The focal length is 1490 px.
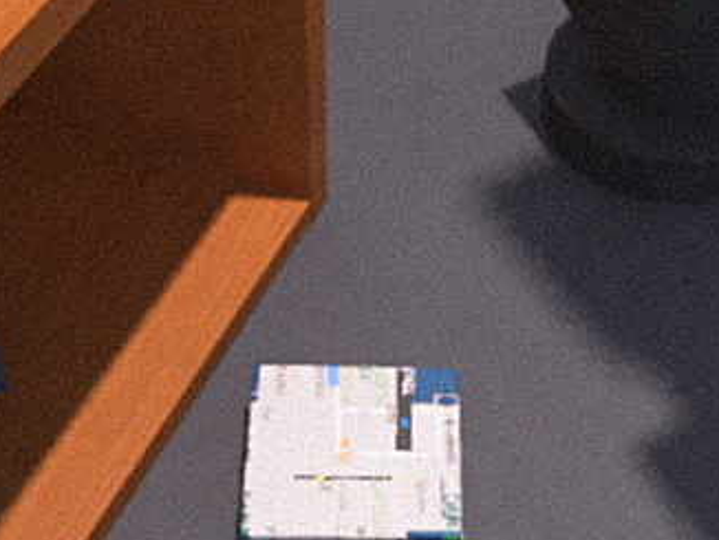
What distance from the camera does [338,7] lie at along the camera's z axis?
2.418 ft

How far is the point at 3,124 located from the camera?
0.665 metres

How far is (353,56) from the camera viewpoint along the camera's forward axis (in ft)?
2.349

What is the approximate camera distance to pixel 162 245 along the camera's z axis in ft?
2.044

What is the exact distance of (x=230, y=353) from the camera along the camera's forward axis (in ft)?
1.995

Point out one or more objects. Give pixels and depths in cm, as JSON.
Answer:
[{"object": "box", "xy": [351, 470], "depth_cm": 54.3}]

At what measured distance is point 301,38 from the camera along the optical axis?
566 millimetres
